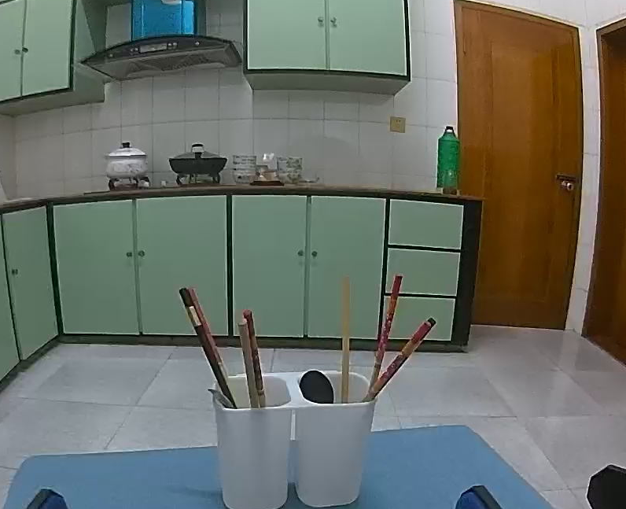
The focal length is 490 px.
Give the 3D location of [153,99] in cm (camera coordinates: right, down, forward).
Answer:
(-90.0, -94.7, 264.5)

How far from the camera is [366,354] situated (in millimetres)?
2290

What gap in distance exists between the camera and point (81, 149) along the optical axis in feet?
8.74

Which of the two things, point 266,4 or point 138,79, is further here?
point 138,79

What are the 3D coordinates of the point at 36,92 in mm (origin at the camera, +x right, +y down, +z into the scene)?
(-1428, -949, 2194)

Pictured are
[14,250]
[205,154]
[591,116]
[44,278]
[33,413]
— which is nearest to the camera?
[33,413]

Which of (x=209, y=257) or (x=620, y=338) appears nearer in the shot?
(x=209, y=257)

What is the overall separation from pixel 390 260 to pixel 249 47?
1.23 m

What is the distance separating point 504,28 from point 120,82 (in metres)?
2.34

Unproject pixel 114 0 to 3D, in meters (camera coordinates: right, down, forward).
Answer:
(-1.102, -1.582, 2.426)

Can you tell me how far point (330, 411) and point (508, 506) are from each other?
23.9 centimetres

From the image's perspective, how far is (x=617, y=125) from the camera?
2.56 meters

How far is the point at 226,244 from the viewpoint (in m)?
2.26

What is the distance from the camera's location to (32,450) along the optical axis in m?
1.28

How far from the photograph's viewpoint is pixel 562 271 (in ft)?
9.45

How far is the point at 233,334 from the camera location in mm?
2334

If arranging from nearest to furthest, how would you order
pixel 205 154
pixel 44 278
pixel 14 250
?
pixel 14 250
pixel 44 278
pixel 205 154

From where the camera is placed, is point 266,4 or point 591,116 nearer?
point 266,4

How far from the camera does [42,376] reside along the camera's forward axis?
6.132 feet

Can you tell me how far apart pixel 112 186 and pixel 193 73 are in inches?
32.06

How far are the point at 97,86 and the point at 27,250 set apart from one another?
3.614ft

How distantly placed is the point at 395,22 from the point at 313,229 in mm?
1135

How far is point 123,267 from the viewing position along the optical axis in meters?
2.26
